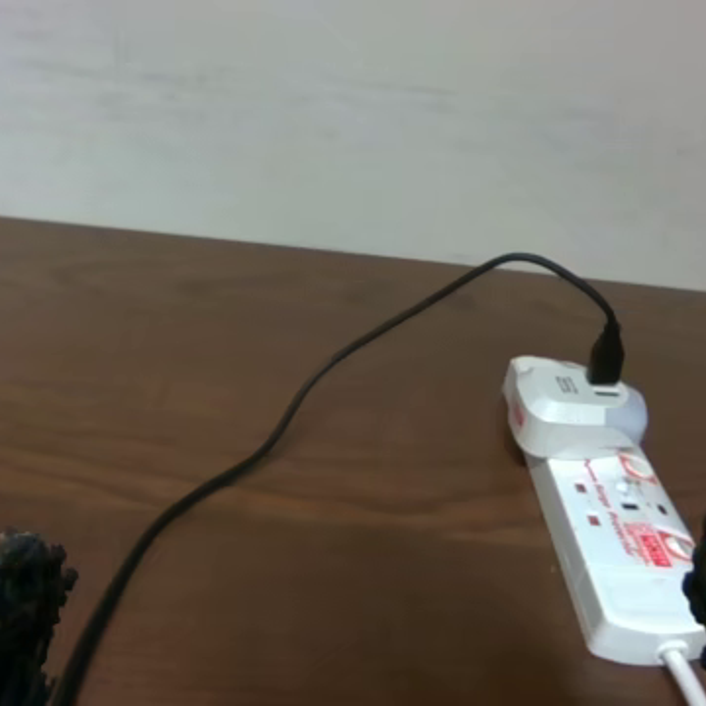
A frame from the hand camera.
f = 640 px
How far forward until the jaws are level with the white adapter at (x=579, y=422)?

22.0 cm

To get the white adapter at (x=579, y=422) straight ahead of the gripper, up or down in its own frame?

down

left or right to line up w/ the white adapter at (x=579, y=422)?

right

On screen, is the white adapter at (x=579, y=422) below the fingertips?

no

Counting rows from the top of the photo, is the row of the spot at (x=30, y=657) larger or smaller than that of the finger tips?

larger

